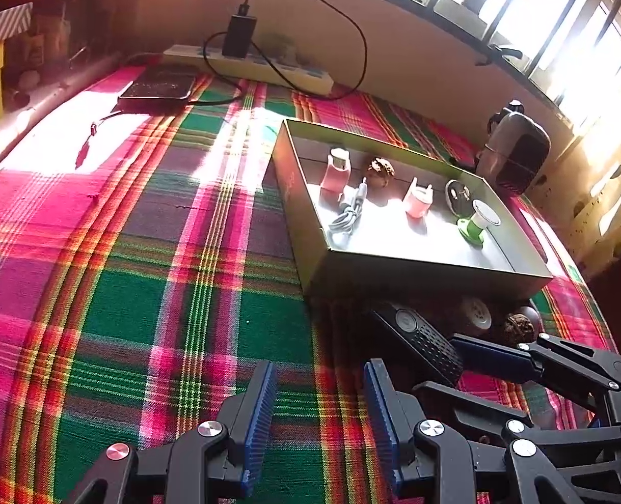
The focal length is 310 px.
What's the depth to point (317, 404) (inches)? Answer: approx. 5.1 in
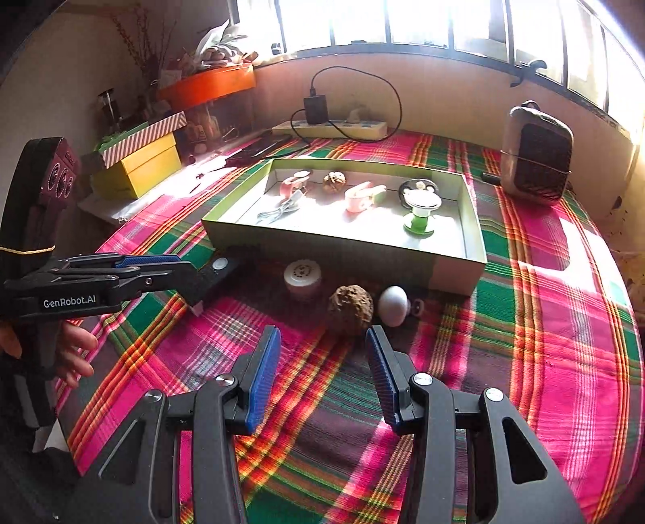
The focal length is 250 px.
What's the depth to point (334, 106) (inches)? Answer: approx. 20.7 in
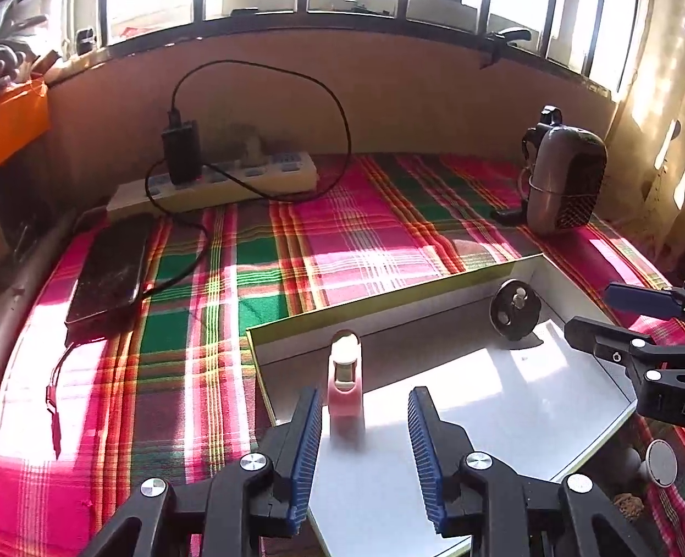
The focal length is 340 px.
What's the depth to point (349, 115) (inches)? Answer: approx. 18.2 in
